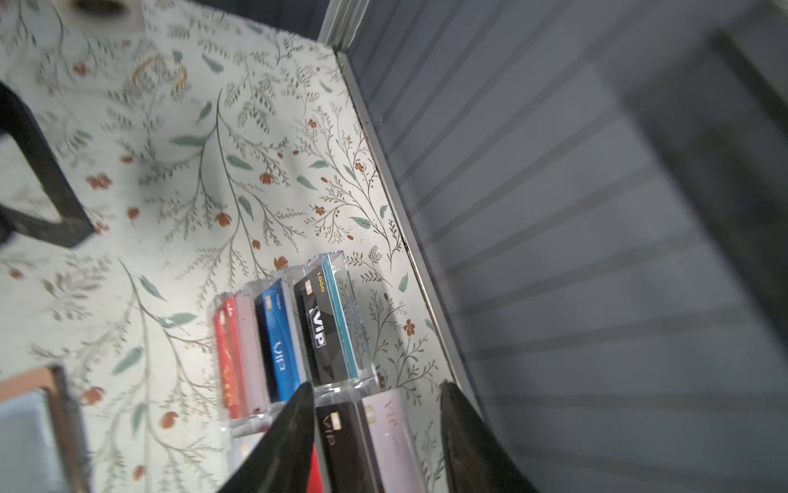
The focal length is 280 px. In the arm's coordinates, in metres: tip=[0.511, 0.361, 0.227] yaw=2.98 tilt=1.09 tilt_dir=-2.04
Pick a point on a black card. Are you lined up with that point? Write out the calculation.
Black card: at (313, 300)
Going straight down, the gripper lands at: (271, 410)
Gap right in the picture: about 0.014 m
Gap up in the picture: about 0.075 m
Picture right, in the arm's axes = (cos(yaw), sin(yaw)) = (cos(2.98), sin(2.98)) = (-0.987, 0.161)
Picture up, in the arm's axes = (-sin(yaw), cos(yaw)) = (-0.161, -0.987)
Move = gap right * picture right + gap up * picture up = 0.014 * (-0.987, 0.161) + 0.075 * (-0.161, -0.987) = (-0.026, -0.072) m
Target = tip + move = (0.511, 0.361) + (-0.026, -0.072) = (0.485, 0.289) m
Distance to move = sqrt((-0.026)^2 + (-0.072)^2) = 0.077 m
Lined up (within 0.02 m)? 0.077 >= 0.02, so no
